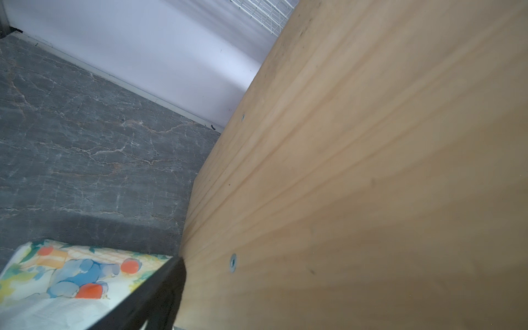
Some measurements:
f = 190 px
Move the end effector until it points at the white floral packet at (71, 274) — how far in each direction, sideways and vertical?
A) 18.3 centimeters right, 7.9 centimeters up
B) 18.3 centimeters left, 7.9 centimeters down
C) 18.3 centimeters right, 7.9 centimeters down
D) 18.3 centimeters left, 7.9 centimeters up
B
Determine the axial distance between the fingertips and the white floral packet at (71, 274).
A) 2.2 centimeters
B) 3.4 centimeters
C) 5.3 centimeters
C
